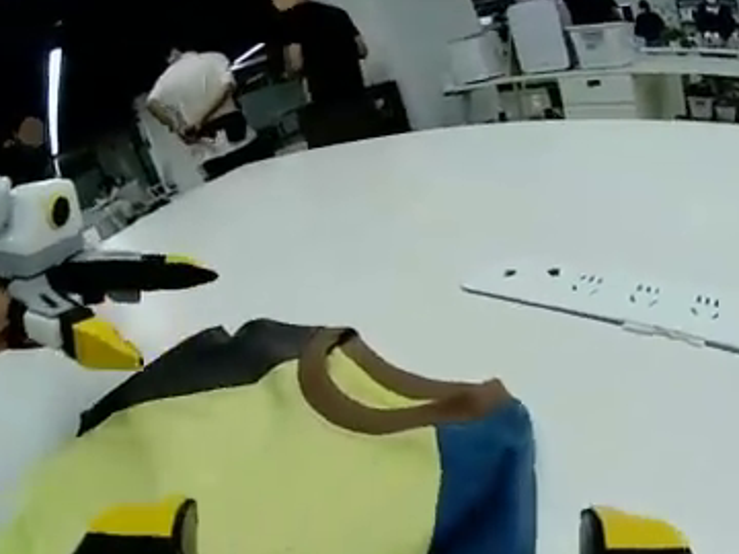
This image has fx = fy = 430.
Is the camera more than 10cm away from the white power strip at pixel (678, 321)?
yes
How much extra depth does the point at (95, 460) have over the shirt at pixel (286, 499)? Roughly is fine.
5cm
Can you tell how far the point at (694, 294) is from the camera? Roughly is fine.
22cm
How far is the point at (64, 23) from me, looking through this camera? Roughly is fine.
267cm
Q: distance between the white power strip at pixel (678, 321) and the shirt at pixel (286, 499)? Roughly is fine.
24cm
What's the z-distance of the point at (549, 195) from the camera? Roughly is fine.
43cm
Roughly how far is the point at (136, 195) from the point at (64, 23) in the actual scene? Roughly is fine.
257cm
